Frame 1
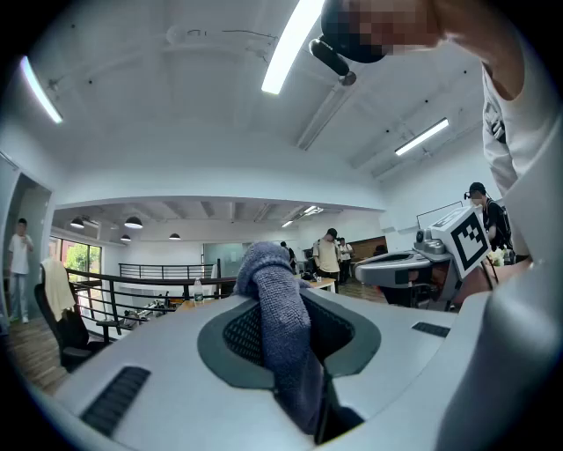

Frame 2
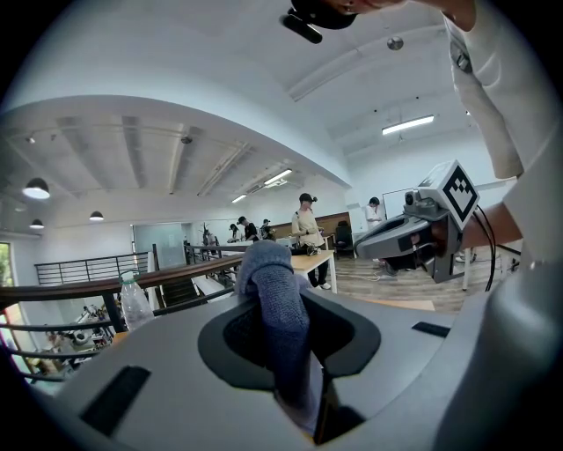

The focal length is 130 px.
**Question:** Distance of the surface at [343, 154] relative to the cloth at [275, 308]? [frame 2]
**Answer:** Approximately 451 centimetres.

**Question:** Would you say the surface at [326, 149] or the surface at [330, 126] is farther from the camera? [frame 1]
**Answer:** The surface at [326, 149].

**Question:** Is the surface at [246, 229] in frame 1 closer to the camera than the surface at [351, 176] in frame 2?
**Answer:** No.

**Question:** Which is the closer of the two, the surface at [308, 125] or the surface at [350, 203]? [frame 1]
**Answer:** The surface at [308, 125].

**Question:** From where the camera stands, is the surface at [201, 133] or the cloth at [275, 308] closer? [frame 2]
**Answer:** The cloth at [275, 308].

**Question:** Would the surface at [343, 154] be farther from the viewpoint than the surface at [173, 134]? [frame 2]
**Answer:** Yes.

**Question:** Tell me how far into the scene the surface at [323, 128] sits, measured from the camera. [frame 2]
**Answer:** Approximately 263 centimetres.

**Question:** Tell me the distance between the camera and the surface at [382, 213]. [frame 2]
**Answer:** Approximately 325 centimetres.

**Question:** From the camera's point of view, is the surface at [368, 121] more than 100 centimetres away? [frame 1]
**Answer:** Yes.

